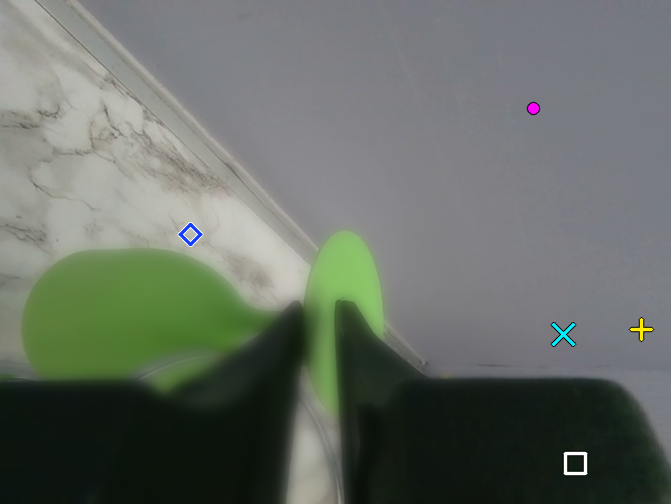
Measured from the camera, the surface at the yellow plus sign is 0.719 m away.
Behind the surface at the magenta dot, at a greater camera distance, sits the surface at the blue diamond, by 0.058 m.
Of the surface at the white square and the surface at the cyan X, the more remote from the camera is the surface at the cyan X.
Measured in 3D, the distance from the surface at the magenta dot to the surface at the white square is 0.414 m.
